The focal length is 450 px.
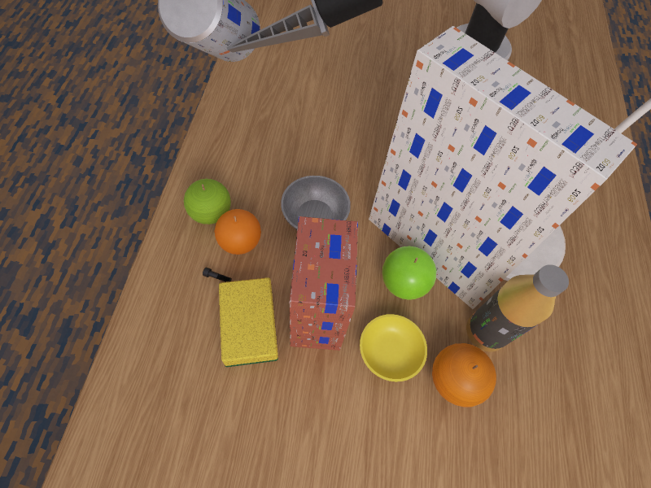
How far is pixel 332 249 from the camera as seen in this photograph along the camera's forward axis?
0.46 m

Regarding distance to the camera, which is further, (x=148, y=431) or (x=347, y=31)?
(x=347, y=31)

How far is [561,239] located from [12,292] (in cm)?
164.4

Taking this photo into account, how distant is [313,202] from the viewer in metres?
0.68

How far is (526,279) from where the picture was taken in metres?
0.48

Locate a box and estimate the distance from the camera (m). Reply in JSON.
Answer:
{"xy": [323, 282], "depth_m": 0.444}

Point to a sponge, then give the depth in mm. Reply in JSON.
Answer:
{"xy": [247, 322], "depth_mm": 554}

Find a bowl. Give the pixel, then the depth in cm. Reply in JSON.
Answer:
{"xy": [393, 347], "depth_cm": 57.9}

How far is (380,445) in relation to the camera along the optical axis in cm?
52.7

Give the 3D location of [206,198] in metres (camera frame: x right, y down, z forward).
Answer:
(-0.161, -0.062, 0.605)

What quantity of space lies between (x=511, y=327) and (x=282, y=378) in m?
0.28

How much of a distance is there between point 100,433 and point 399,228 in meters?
0.45

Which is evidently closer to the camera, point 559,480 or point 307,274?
point 307,274

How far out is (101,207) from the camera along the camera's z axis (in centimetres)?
168.3

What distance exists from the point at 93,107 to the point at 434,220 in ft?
6.05

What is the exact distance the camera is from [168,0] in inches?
18.22

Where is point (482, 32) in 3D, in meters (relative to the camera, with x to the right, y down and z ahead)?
(0.272, -0.367, 0.781)

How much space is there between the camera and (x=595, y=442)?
544mm

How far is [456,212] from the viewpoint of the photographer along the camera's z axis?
513 millimetres
